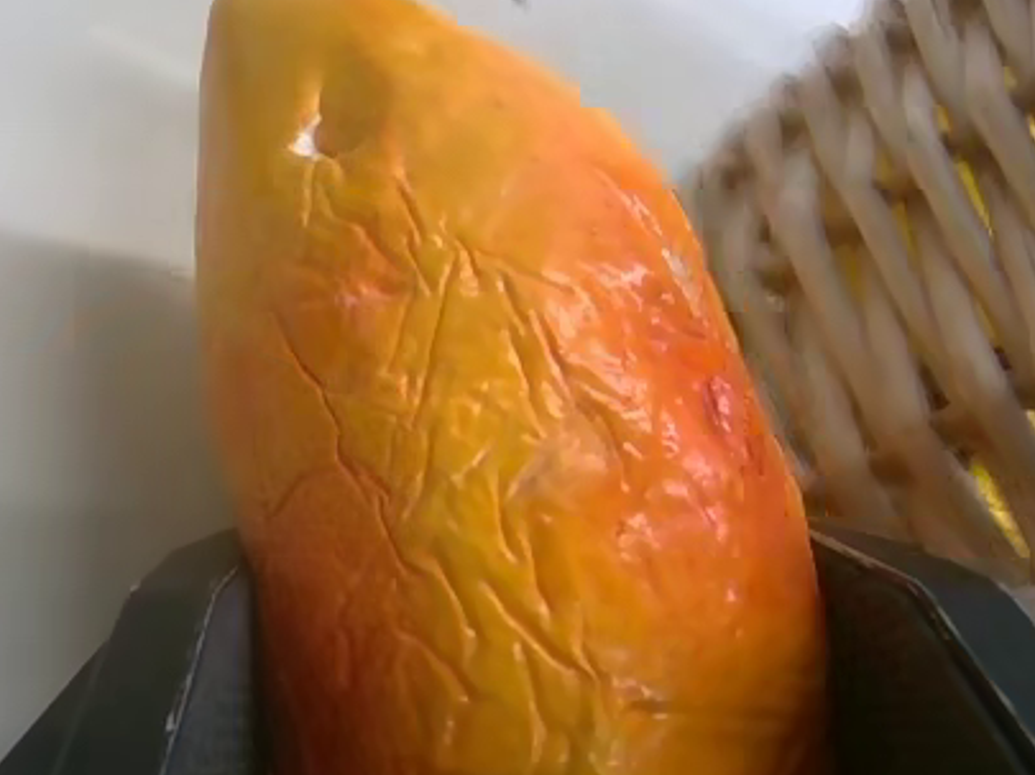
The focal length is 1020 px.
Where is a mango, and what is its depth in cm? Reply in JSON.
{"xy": [509, 553], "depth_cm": 6.8}
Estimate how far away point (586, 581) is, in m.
0.068
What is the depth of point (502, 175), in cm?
8.0
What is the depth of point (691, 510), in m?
0.073
